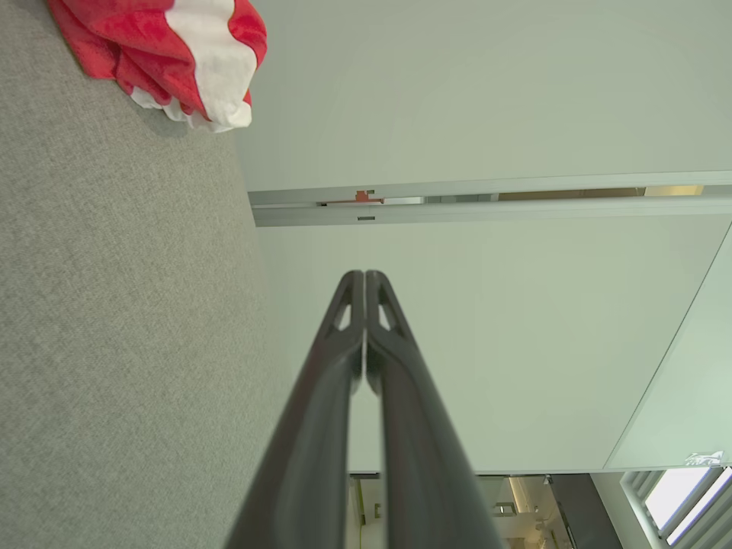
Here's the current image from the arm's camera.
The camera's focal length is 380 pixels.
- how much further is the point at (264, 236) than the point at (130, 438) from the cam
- approximately 22.9 inches
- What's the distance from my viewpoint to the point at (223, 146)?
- approximately 13.6 inches
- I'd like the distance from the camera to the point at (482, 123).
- approximately 26.1 inches
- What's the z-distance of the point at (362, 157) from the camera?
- approximately 27.5 inches
